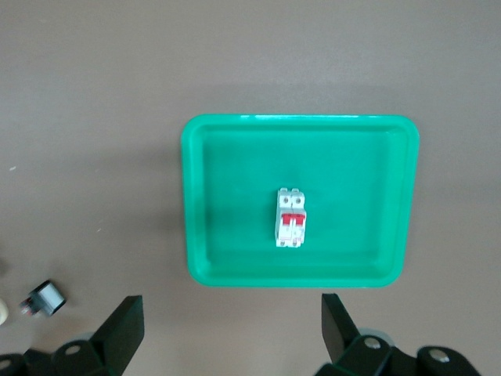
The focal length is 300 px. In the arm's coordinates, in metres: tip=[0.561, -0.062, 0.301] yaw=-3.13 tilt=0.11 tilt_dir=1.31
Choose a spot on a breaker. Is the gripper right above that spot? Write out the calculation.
Breaker: at (291, 215)
Going straight down, the gripper lands at: (249, 183)
Gap right in the image ≈ 0.058 m
Gap up in the image ≈ -0.030 m
Image right, in the arm's axes = (cos(yaw), sin(yaw)) = (cos(-3.13), sin(-3.13)) = (-1.000, -0.012)
Image up, in the arm's axes = (-sin(yaw), cos(yaw)) = (0.012, -1.000)
Move = gap right × image right + gap up × image up = 0.058 × (-1.000, -0.012) + (-0.030) × (0.012, -1.000) = (-0.058, 0.029) m
Goal = tip + move = (0.561, -0.062) + (-0.058, 0.029) = (0.503, -0.033) m
Length of the move = √((-0.058)² + 0.029²) = 0.065 m
Lined up (within 0.02 m)? 0.065 ≥ 0.02, so no
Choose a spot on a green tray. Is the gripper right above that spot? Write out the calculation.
Green tray: at (352, 164)
Going straight down, the gripper lands at: (249, 183)
Gap right in the image ≈ 0.154 m
Gap up in the image ≈ 0.028 m
Image right, in the arm's axes = (cos(yaw), sin(yaw)) = (cos(-3.13), sin(-3.13)) = (-1.000, -0.012)
Image up, in the arm's axes = (-sin(yaw), cos(yaw)) = (0.012, -1.000)
Move = gap right × image right + gap up × image up = 0.154 × (-1.000, -0.012) + 0.028 × (0.012, -1.000) = (-0.154, -0.030) m
Goal = tip + move = (0.561, -0.062) + (-0.154, -0.030) = (0.407, -0.092) m
Length of the move = √((-0.154)² + (-0.030)²) = 0.157 m
Lined up (within 0.02 m)? 0.157 ≥ 0.02, so no
